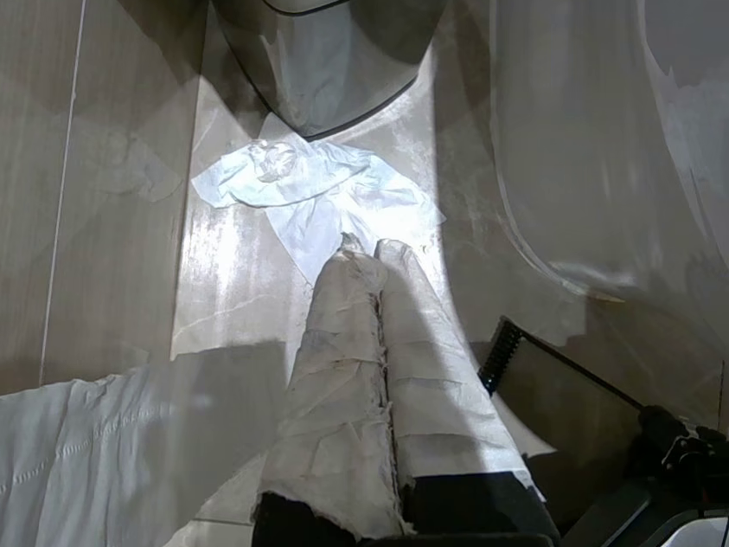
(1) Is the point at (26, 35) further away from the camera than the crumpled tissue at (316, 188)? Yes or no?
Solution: No
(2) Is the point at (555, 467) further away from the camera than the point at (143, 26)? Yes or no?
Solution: Yes
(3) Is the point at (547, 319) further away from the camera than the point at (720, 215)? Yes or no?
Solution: Yes
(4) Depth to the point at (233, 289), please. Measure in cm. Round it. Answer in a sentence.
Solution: I'd estimate 63 cm.
